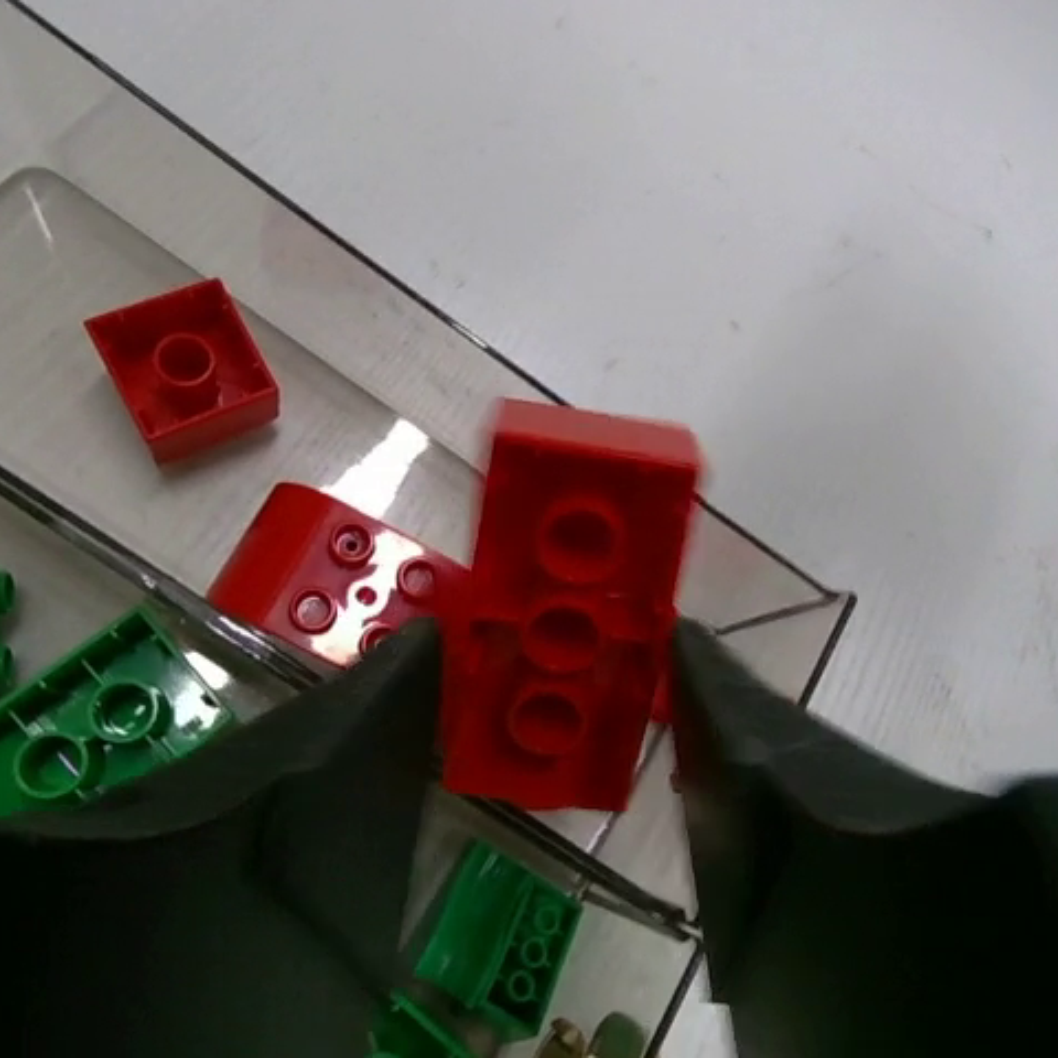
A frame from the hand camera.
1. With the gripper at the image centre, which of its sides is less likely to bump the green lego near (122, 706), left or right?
right
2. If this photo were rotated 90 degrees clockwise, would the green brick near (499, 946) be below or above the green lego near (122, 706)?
below
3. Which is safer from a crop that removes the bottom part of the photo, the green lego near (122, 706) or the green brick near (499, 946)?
the green lego
